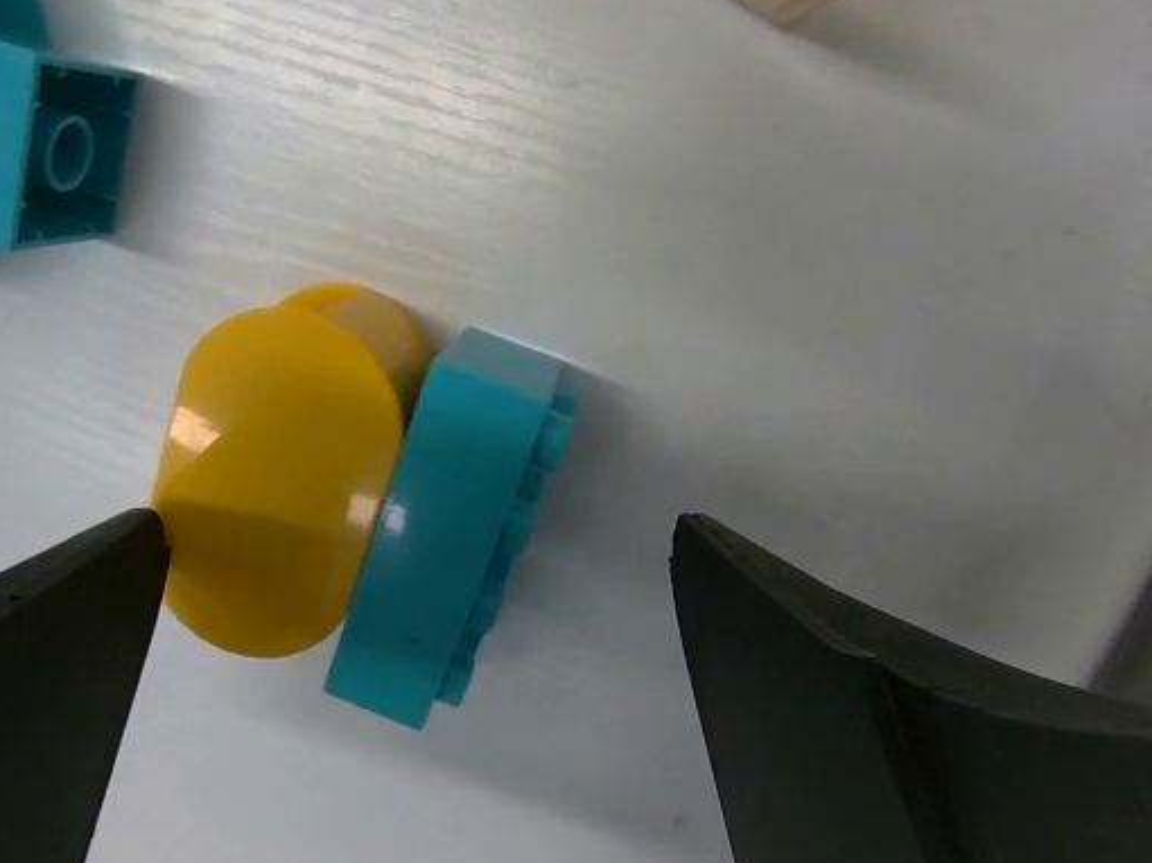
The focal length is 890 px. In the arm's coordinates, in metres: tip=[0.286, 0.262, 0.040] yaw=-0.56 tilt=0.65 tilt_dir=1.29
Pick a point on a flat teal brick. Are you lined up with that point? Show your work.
Flat teal brick: pixel (450, 527)
Going straight down, the gripper lands at: (414, 532)
Gap right in the picture: about 0.008 m
Gap up in the picture: about 0.004 m
Picture right, in the arm's axes = (cos(yaw), sin(yaw)) = (cos(-0.56), sin(-0.56)) = (0.847, -0.531)
Picture up, in the arm's axes = (-sin(yaw), cos(yaw)) = (0.531, 0.847)
Move = gap right * picture right + gap up * picture up = 0.008 * (0.847, -0.531) + 0.004 * (0.531, 0.847) = (0.009, -0.001) m
Target = tip + move = (0.286, 0.262) + (0.009, -0.001) = (0.295, 0.261) m
Distance to move = sqrt(0.009^2 + (-0.001)^2) = 0.009 m
Lined up (within 0.02 m)? 0.009 < 0.02, so yes
